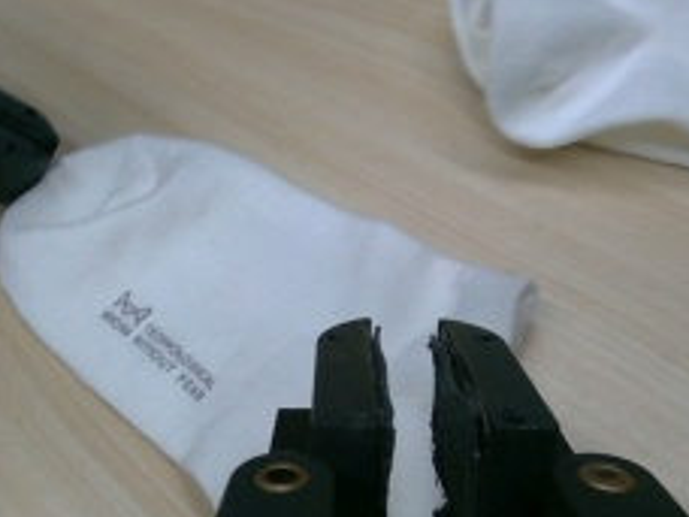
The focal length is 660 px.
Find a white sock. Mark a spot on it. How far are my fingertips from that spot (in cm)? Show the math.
Where the fingertips would meet: pixel (398, 370), depth ≈ 11.2 cm
White sock: pixel (185, 267), depth ≈ 18.8 cm
Ahead = object depth − fingertip depth = 18.8 − 11.2 = 7.6 cm
Right of the fingertips ≈ -5.5 cm
Down from the fingertips ≈ -2.5 cm
Total distance = √(ahead² + right² + down²) = √(7.6² + (-5.5)² + (-2.5)²) = 9.7 cm
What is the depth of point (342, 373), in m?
0.079
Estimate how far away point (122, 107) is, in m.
0.236
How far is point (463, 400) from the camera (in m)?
0.078
